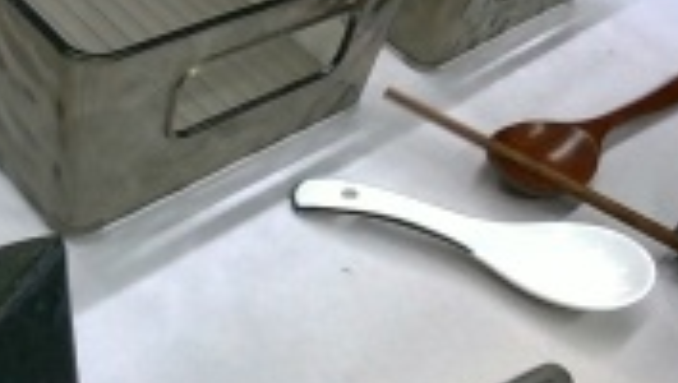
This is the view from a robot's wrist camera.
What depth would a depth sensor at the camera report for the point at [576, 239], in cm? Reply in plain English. The range from the camera to the point at [576, 239] is 31.8 centimeters.
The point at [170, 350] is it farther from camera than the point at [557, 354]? Nope
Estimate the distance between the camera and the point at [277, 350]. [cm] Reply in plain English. The distance between the lens and the point at [277, 350] is 26.4 centimeters.
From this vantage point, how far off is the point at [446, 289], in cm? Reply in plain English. The range from the camera to the point at [446, 289] is 30.3 centimeters.
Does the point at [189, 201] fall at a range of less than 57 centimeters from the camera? Yep
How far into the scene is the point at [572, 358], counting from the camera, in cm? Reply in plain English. The point at [572, 358] lies at roughly 29.7 centimeters from the camera.
